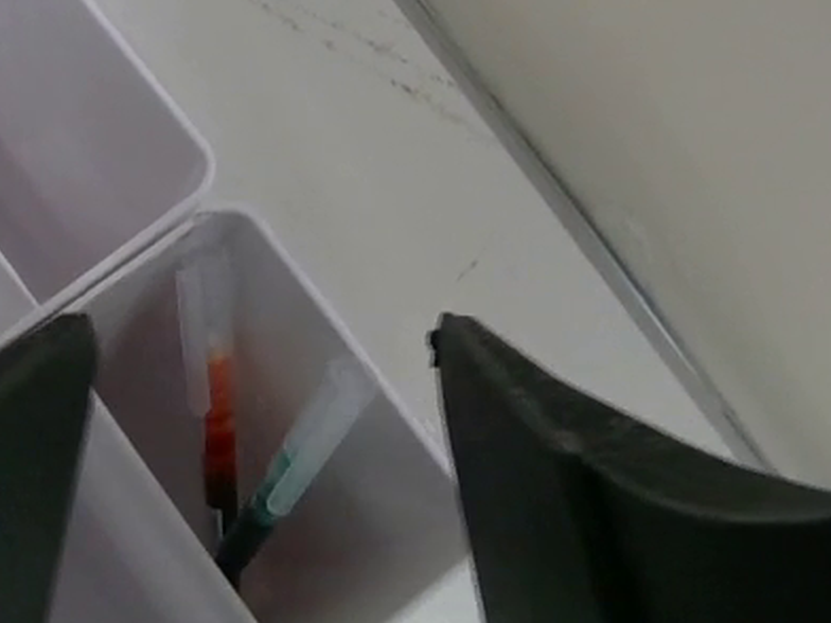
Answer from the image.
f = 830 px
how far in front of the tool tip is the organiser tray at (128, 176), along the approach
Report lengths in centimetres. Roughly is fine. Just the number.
7
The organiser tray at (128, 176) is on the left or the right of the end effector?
left
